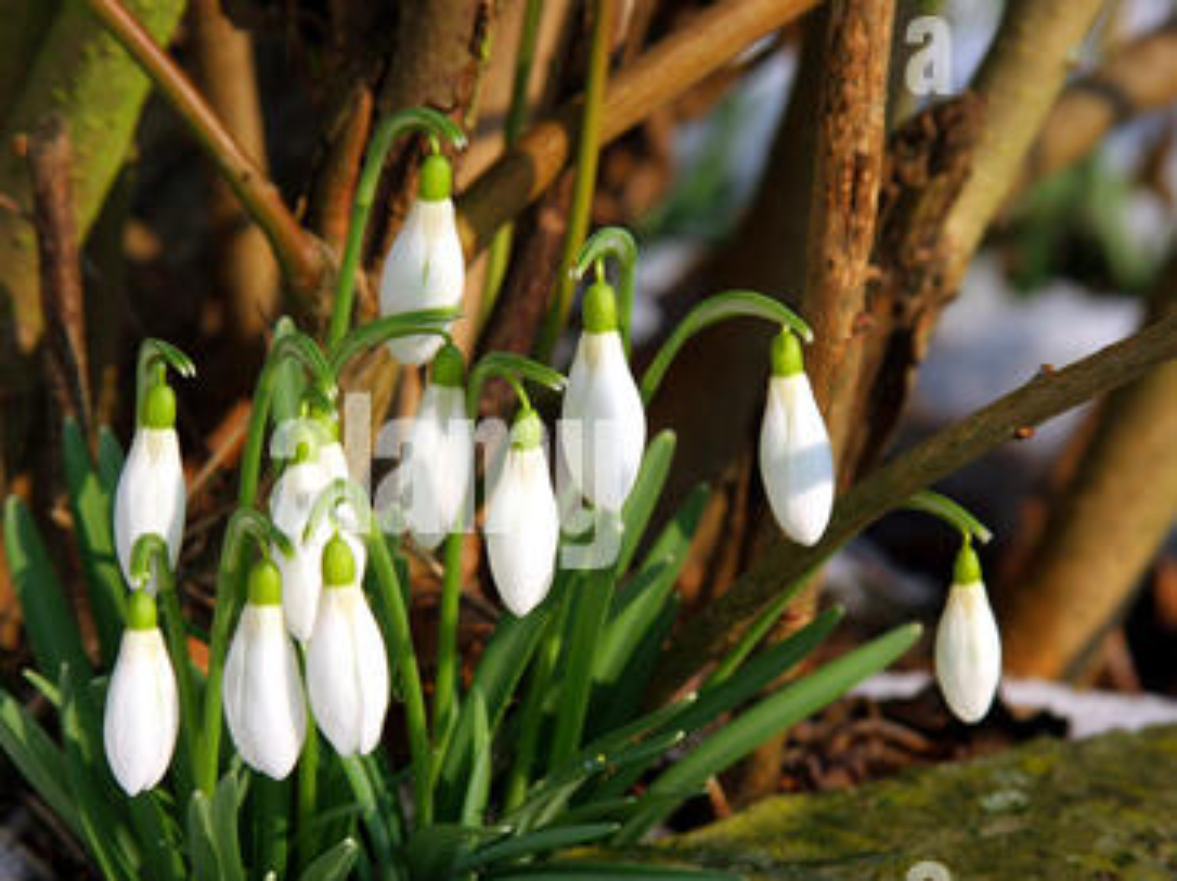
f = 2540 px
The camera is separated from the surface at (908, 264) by 37.0 centimetres.
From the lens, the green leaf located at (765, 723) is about 33.9 centimetres away.
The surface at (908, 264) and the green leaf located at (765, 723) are 7.6 centimetres apart.
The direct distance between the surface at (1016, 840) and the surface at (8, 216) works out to 17.6 centimetres.
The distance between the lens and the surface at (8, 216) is 38.7 centimetres.
